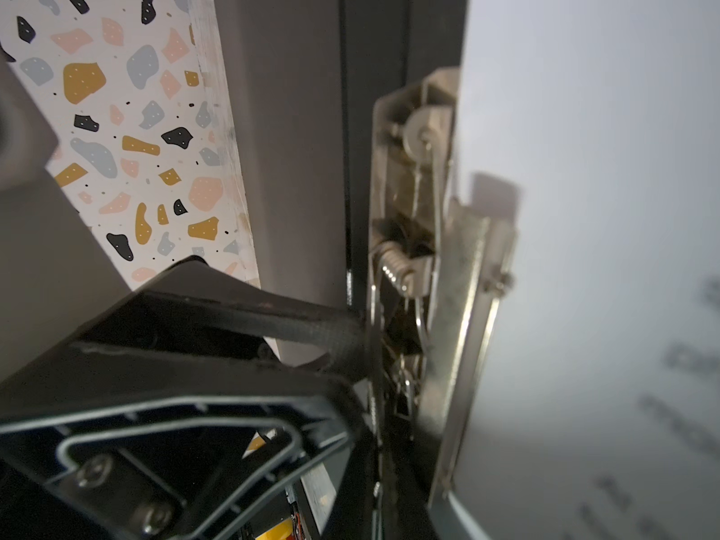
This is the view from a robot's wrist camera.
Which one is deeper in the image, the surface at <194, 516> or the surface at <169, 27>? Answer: the surface at <169, 27>
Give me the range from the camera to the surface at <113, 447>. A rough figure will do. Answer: around 0.08 meters
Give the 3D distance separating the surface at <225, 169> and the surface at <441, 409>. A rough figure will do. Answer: around 0.62 meters
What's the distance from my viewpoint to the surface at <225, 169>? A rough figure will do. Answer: around 0.58 meters
